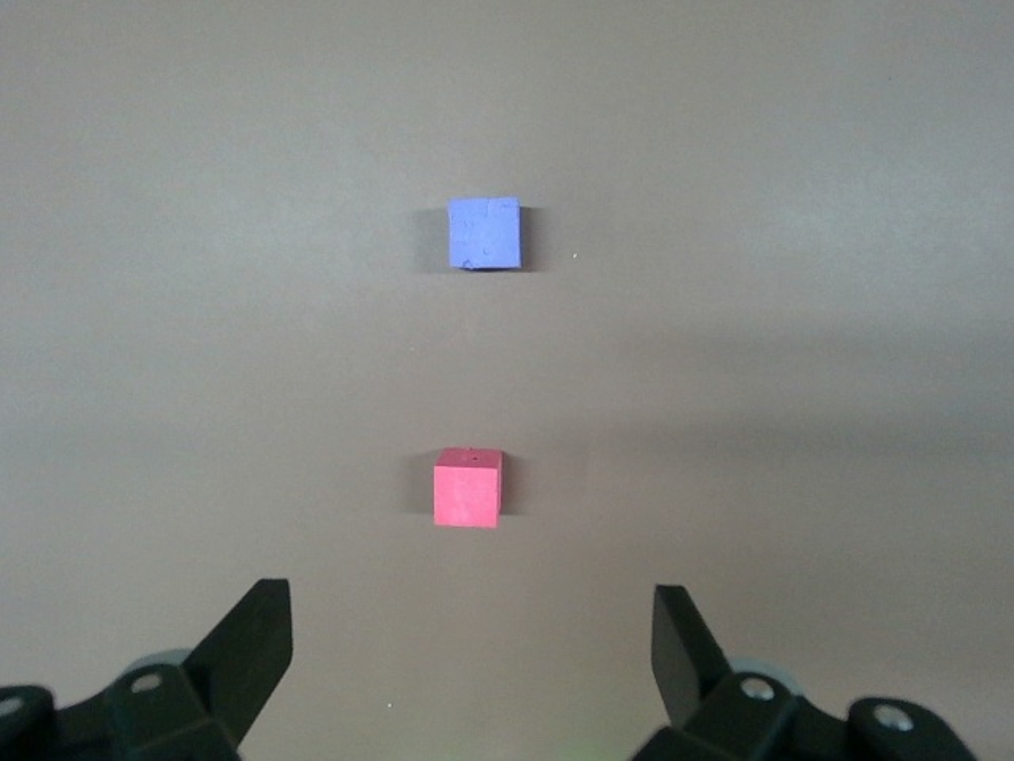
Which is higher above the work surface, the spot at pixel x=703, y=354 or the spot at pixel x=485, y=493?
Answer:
The spot at pixel x=485, y=493.
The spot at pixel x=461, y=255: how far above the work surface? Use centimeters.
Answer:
5.8 cm.
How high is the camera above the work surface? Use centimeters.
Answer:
60.7 cm.
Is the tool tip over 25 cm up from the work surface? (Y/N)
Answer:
Y.
